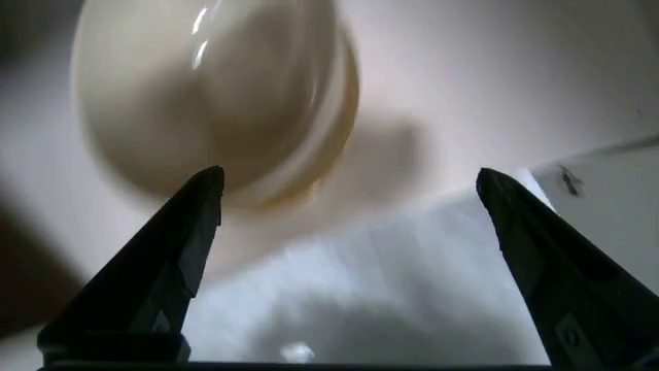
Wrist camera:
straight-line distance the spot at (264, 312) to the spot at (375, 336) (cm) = 23
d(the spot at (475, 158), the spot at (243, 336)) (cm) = 66
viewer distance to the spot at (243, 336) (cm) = 70
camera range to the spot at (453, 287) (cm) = 57
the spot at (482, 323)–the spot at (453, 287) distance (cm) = 7
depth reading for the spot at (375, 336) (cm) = 62
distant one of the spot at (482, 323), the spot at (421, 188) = spot at (482, 323)
